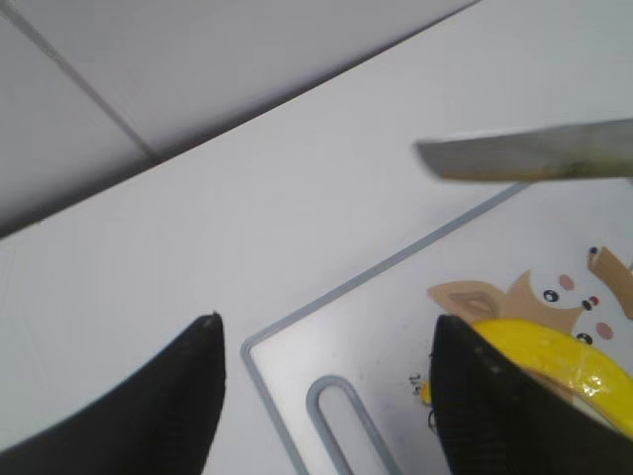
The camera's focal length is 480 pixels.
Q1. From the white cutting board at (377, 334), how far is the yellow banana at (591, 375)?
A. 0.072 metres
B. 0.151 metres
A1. B.

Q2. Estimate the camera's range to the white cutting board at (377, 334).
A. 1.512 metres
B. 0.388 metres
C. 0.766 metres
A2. B.

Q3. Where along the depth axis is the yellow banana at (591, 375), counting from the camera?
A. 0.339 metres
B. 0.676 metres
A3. A.

